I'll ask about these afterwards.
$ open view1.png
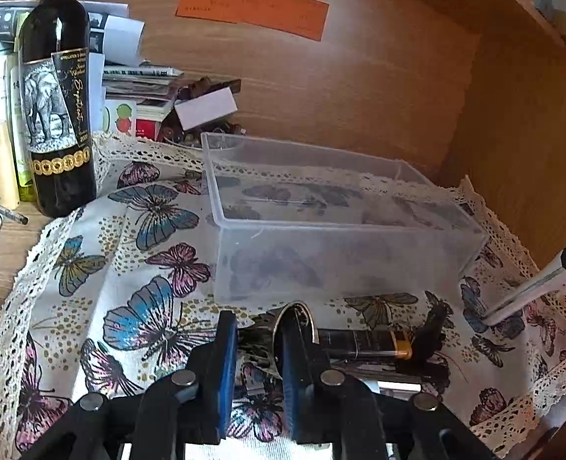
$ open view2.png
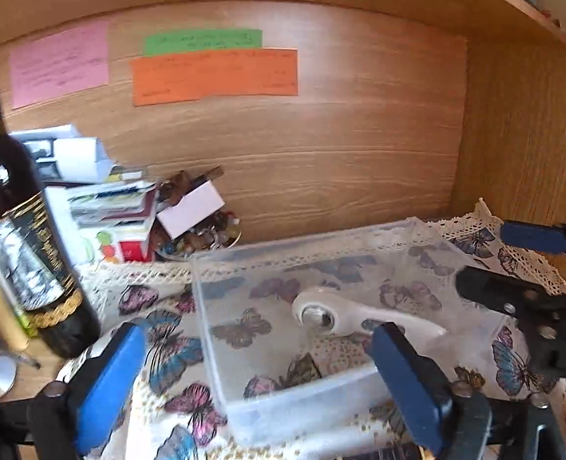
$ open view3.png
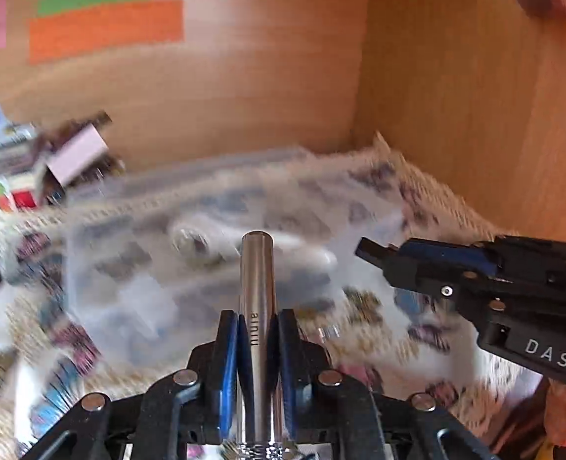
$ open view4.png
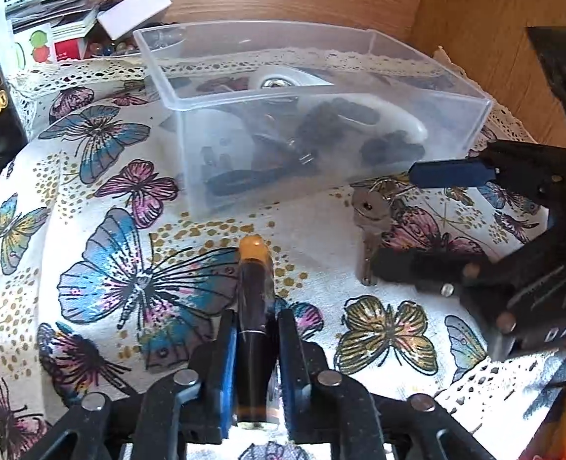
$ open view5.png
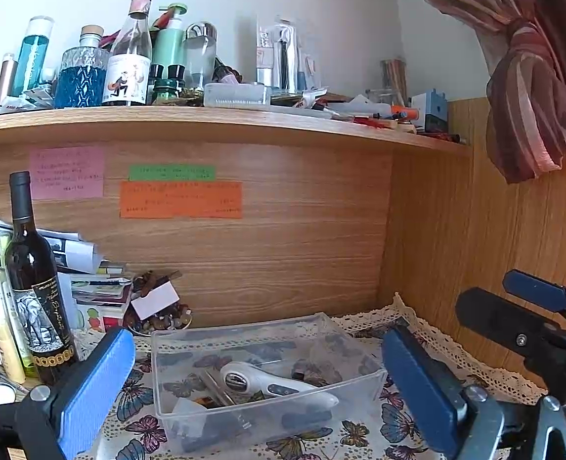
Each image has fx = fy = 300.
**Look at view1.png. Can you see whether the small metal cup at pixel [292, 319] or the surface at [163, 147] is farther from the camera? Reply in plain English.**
The surface at [163, 147] is more distant.

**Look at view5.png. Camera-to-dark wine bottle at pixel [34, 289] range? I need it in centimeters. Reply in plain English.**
I'd estimate 25.3 centimeters.

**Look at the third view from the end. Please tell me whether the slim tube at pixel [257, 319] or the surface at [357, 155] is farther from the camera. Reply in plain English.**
The surface at [357, 155] is more distant.

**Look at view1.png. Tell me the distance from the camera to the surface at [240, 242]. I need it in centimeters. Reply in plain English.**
About 17.5 centimeters from the camera.

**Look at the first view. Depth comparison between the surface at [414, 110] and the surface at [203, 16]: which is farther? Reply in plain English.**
The surface at [414, 110] is farther.

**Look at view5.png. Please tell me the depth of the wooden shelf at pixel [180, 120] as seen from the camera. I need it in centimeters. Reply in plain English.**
Looks like 26.4 centimeters.

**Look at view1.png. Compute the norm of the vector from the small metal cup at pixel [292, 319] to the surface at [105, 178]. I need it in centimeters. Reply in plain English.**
About 29.2 centimeters, straight-line.

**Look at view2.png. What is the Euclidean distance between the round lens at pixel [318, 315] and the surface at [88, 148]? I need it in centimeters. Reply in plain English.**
Just about 25.2 centimeters.

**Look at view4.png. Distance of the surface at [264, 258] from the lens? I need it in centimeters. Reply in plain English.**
The camera is 13.4 centimeters from the surface at [264, 258].

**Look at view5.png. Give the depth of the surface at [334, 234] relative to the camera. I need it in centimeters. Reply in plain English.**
The depth is 59.5 centimeters.

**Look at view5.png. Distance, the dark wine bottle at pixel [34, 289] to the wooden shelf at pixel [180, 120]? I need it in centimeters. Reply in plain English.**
25.0 centimeters or so.

